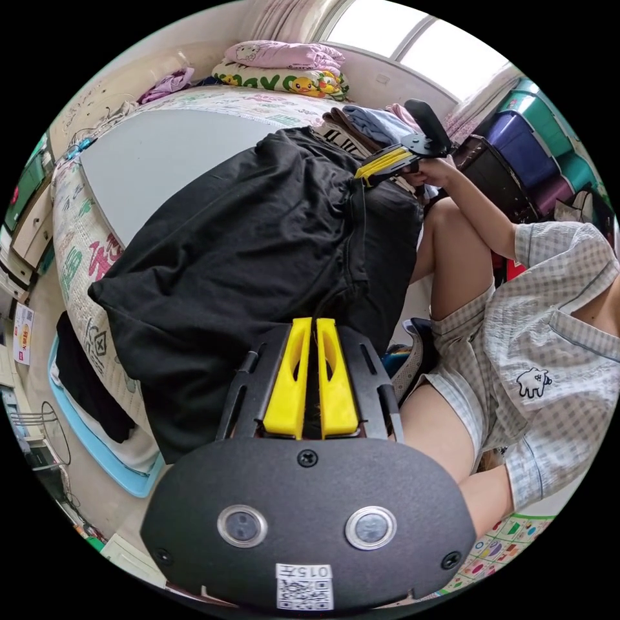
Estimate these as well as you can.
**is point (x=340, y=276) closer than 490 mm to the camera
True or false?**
True

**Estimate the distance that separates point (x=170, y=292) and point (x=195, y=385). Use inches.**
Approximately 3.6 in

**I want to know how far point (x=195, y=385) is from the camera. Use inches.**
Approximately 4.9 in

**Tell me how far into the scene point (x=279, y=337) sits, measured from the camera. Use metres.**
Approximately 0.100 m

